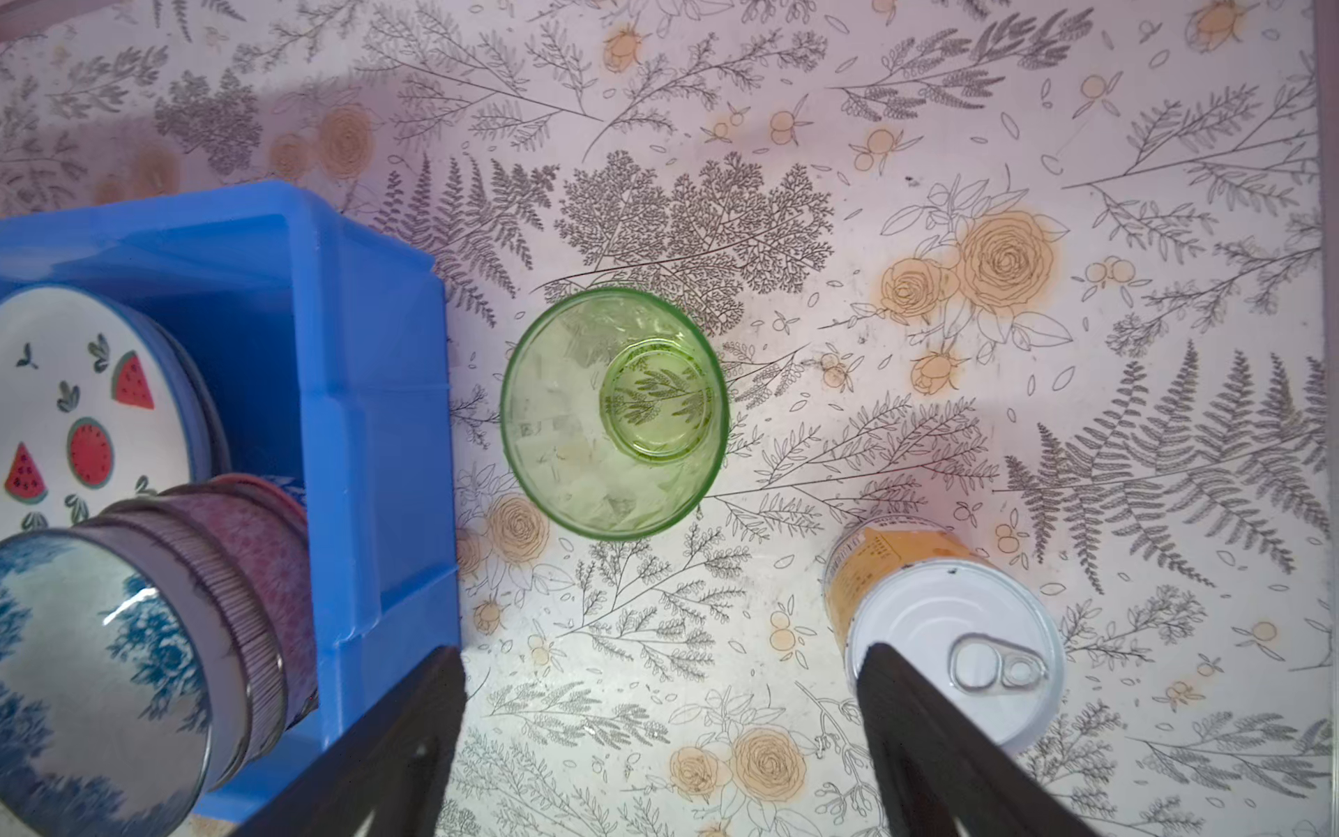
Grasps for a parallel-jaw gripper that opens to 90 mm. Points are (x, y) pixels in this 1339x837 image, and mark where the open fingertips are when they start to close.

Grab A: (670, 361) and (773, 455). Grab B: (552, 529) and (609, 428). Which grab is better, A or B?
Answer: B

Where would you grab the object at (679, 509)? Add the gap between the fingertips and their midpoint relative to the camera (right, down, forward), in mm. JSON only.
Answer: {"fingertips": [[637, 437], [663, 544]], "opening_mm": 42, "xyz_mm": [-5, 32, 193]}

